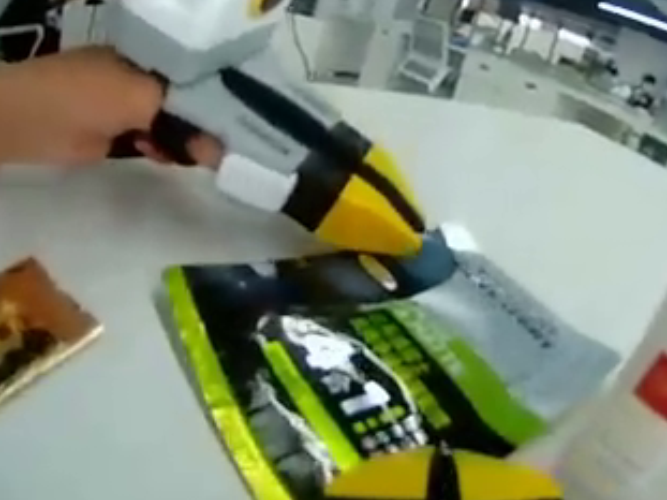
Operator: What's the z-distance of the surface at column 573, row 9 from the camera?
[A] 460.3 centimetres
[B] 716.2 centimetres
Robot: A
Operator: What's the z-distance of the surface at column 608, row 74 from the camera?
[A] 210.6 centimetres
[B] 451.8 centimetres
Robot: B
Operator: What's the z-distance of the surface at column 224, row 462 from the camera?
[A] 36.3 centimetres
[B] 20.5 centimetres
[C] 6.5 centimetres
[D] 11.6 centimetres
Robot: D
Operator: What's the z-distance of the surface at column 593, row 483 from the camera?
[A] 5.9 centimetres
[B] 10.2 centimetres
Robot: B
